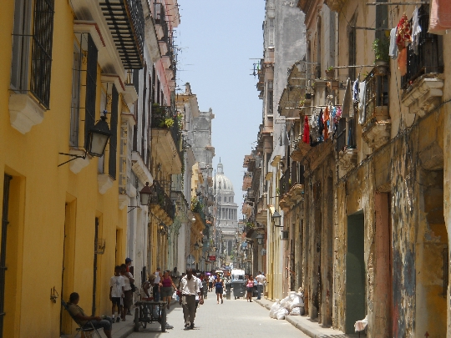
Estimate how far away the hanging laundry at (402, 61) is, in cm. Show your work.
Edges: (402, 49), (402, 75)
Physical size ~ 35.6 cm
Size in pixels = 75 - 49 = 26 px
Focal length ~ 910 px
Distance = focal length * physical size / size in pixels = 910 * 35.6 / 26 = 1246.0 cm
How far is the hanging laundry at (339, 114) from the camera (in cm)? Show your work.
Edges: (339, 105), (337, 122)
Physical size ~ 34.8 cm
Size in pixels = sqrt((339 - 337)**2 + (122 - 105)**2) = 17 px
Distance = focal length * physical size / size in pixels = 910 * 34.8 / 17 = 1862.8 cm
